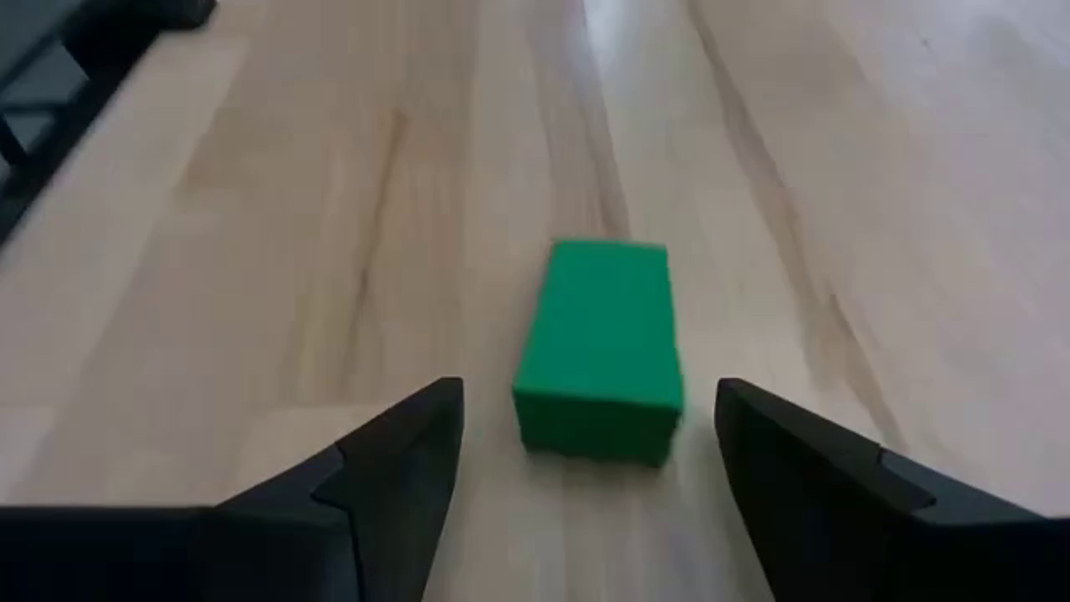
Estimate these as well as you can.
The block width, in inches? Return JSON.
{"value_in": 1.1}
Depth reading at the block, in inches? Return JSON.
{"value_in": 4.1}
